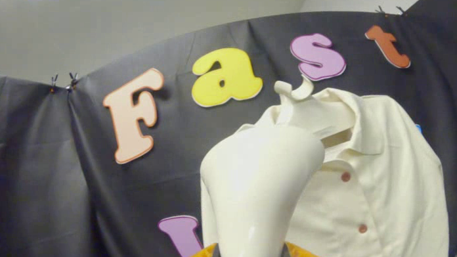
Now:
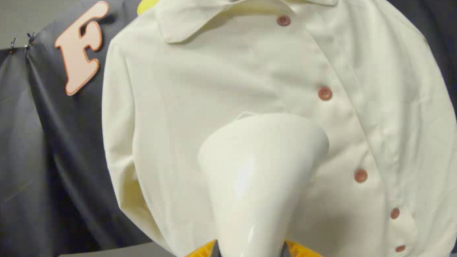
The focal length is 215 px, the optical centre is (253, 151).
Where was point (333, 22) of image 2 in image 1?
[378, 172]
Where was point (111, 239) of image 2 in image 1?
out of view
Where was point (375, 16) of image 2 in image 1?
[407, 154]
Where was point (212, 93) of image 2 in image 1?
[295, 231]
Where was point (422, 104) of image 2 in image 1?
[425, 225]
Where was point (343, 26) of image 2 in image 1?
[384, 174]
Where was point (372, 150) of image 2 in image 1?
out of view
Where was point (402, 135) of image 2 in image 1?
[407, 249]
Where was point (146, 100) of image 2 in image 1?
hidden
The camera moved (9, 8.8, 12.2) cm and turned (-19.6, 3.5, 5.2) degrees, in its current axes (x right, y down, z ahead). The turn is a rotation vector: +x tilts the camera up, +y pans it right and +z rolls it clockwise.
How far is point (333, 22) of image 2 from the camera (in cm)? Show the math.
In image 1: (378, 172)
Lens distortion: too large to triangulate
Depth by eye ≈ 20.6 cm
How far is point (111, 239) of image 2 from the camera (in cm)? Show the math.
In image 1: out of view, so can't triangulate
Depth by eye ≈ 56.7 cm
